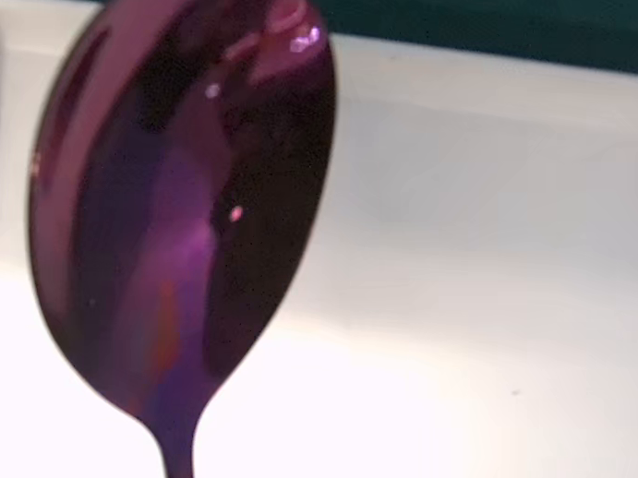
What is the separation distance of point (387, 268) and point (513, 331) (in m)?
0.035

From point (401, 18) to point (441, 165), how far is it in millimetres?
31

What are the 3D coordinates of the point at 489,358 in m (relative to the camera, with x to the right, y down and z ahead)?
(0.040, 0.029, 0.166)

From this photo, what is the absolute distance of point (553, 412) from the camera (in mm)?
172

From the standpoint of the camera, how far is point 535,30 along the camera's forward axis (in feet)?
0.514

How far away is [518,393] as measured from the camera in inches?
6.67

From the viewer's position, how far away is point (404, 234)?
15.6cm

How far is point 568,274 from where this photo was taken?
0.545ft

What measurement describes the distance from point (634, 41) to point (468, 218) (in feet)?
0.158

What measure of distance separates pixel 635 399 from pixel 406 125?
89 millimetres

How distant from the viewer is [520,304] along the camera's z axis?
6.50 inches

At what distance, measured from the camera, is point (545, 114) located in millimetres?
158

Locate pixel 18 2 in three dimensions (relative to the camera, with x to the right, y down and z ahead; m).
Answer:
(-0.064, -0.047, 0.127)

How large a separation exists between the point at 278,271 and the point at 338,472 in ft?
0.310

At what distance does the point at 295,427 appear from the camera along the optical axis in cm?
15.9

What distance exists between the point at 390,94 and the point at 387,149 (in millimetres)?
11

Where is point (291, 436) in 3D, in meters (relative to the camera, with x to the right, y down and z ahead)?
(-0.008, 0.048, 0.160)

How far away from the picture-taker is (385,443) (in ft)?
0.541
